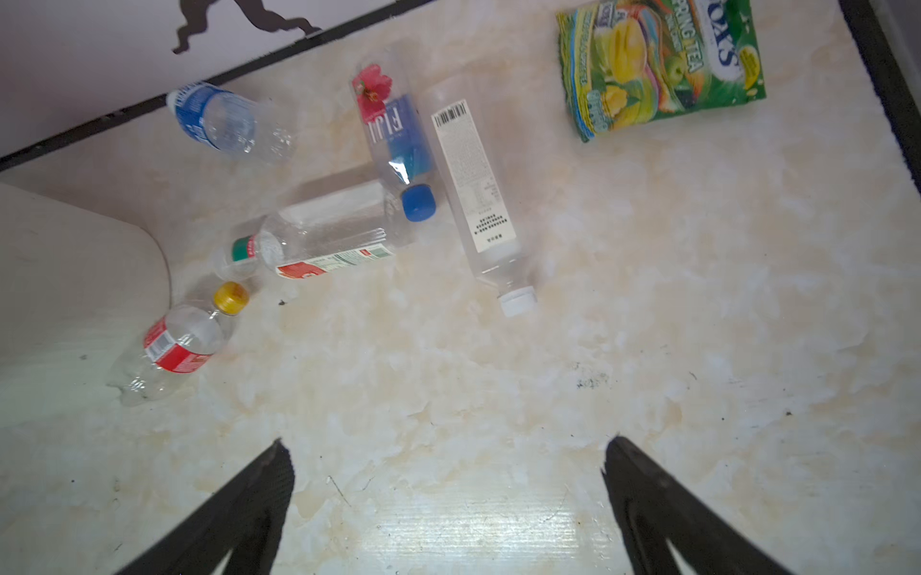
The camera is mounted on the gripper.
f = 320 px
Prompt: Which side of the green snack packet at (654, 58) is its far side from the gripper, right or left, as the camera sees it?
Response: right

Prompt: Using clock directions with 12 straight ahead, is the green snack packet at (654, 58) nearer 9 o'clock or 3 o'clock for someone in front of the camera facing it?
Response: 9 o'clock

